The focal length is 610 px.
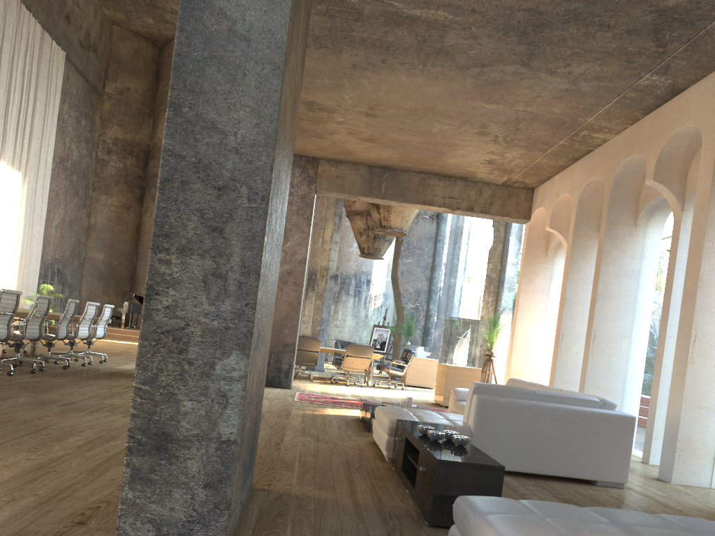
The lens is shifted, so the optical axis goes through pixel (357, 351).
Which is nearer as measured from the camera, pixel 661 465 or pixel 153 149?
pixel 661 465

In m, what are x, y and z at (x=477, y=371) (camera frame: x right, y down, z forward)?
(2.03, 0.35, 10.38)

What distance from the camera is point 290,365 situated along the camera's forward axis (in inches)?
400

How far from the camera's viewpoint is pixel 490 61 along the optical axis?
19.9ft

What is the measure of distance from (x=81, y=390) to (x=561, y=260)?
83.4 ft

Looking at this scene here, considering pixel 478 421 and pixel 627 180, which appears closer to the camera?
pixel 478 421

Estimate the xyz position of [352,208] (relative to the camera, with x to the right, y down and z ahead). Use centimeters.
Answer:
(-14, -443, 1907)

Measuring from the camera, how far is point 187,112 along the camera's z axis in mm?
2442

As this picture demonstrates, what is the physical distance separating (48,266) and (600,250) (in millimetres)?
18191

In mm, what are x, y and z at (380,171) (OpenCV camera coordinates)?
(388, -2982, 10182)

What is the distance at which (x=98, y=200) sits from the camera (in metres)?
23.2

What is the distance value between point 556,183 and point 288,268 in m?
4.41

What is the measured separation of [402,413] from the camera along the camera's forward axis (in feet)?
17.3

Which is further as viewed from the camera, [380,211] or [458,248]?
[458,248]

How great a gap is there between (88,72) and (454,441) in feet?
74.2

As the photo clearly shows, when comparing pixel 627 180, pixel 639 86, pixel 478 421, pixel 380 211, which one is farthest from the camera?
pixel 380 211

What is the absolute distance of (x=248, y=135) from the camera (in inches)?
97.0

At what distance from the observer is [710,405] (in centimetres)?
561

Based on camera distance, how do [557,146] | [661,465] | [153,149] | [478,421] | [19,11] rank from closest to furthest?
[478,421] < [661,465] < [557,146] < [19,11] < [153,149]

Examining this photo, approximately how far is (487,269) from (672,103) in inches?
336

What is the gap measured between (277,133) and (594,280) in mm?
6155

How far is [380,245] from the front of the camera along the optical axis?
1928 cm

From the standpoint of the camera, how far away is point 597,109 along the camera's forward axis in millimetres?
6895
